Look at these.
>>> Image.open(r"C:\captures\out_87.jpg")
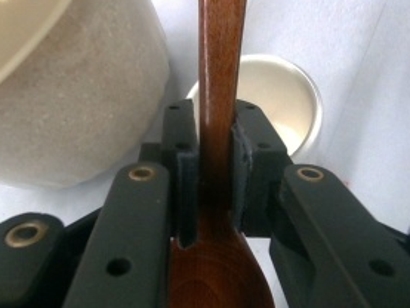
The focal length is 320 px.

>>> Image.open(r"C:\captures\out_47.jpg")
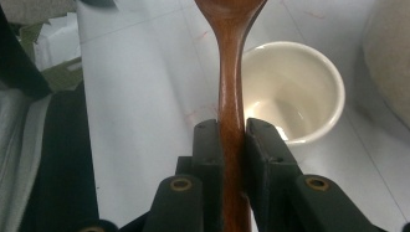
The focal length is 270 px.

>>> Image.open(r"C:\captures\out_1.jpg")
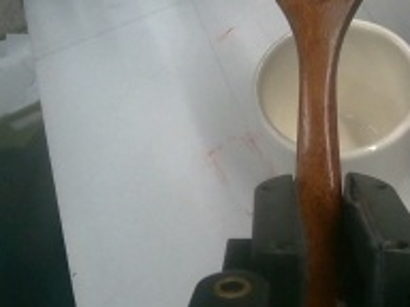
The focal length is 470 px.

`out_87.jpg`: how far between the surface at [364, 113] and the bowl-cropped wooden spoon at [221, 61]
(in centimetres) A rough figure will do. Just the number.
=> 15
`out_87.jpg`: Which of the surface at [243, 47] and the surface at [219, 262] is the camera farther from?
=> surface at [243, 47]
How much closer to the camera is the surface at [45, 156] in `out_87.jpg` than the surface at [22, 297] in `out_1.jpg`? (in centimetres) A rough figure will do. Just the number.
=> 14
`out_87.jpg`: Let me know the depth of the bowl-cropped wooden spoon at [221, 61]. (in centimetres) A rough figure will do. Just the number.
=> 9
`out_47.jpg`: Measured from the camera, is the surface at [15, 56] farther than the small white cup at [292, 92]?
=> Yes
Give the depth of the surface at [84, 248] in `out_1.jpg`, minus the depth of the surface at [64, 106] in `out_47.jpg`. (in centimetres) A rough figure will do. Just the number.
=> -10
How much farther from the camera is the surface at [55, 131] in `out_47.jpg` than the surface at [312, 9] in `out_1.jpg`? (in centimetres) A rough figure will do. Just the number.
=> 21
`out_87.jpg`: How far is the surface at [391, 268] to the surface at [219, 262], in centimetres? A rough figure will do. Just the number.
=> 5
